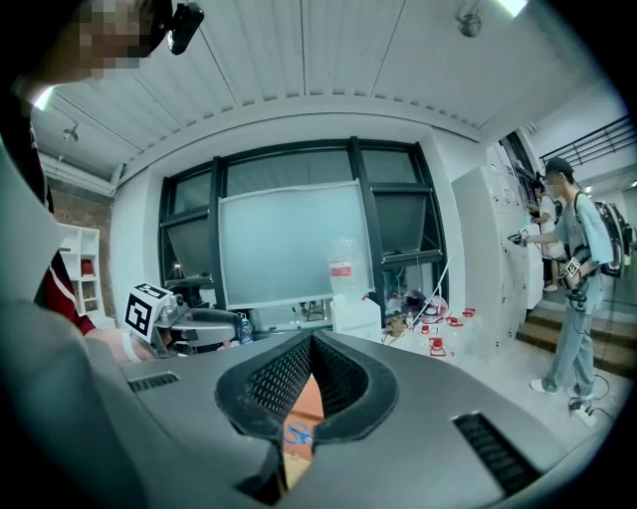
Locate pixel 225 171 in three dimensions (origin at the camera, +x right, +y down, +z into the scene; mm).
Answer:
(-1137, -1051, 1564)

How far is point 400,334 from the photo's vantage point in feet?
4.041

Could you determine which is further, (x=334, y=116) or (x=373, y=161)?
(x=373, y=161)

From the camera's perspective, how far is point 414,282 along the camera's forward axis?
6.297 ft

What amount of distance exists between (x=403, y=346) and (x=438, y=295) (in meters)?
0.755

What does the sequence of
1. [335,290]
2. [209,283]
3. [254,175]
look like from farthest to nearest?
[254,175] > [209,283] > [335,290]

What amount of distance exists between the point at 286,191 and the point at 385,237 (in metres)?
1.251

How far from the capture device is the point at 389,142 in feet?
5.062

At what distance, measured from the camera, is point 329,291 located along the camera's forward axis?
5.011ft

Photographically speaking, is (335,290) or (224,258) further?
(224,258)

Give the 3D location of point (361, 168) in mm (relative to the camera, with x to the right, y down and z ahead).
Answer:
(490, -949, 1467)

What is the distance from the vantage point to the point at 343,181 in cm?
155.3

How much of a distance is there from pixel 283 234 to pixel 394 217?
4.237 ft

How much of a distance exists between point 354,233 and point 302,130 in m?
1.263

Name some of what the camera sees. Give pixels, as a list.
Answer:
- scissors (300, 430)

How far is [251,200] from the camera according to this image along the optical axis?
1.507m

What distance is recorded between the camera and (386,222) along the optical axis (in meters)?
1.638

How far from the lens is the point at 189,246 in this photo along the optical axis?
153.7 cm
